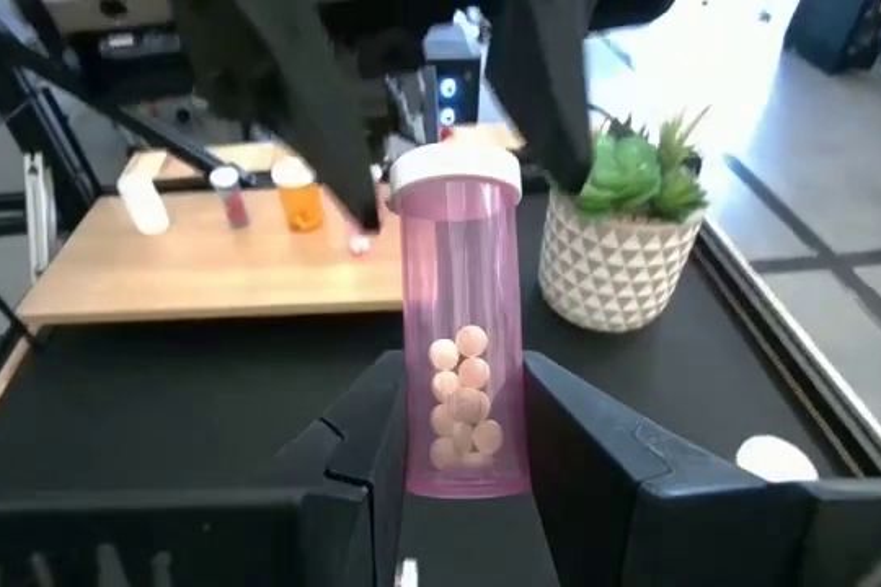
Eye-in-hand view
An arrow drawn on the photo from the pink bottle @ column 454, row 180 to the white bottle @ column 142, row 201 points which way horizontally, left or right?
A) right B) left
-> B
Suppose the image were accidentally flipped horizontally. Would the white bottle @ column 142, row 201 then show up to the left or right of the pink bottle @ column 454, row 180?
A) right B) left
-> A
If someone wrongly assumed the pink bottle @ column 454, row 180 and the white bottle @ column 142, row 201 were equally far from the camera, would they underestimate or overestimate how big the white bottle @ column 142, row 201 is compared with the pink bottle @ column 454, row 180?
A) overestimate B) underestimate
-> B
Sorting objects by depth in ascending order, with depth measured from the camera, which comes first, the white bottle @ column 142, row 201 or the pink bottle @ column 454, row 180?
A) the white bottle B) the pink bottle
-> B
